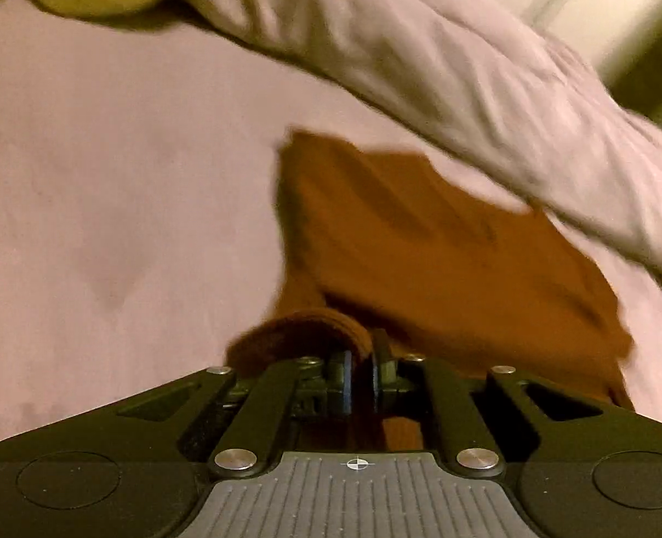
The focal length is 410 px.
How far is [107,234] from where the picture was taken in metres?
0.25

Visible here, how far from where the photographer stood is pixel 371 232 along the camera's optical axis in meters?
0.34

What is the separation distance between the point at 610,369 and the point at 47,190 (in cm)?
55.4

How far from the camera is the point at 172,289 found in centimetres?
25.8

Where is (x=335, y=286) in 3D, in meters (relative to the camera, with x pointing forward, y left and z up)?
(0.286, -0.003, -0.012)

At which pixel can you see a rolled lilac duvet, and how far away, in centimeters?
[492, 76], 46.4 centimeters

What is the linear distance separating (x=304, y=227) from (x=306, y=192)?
0.03m

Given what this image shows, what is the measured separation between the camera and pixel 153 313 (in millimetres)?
243

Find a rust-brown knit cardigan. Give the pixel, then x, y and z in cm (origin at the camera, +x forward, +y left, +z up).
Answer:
[437, 251], at (37.7, -10.0, 1.6)

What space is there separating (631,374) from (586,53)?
2056mm

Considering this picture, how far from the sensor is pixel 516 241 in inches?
17.41

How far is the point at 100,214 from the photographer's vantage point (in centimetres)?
25.9

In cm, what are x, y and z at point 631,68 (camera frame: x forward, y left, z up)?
(265.1, -273.9, 180.1)

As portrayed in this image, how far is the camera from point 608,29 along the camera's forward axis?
1513mm

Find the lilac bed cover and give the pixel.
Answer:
[81,208]

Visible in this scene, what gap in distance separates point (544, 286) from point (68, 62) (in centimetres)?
56.3

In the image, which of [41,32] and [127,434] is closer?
[127,434]

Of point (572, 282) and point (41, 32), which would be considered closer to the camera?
point (41, 32)

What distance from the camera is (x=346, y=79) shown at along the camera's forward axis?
46.6 cm

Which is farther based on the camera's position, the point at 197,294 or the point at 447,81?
the point at 447,81
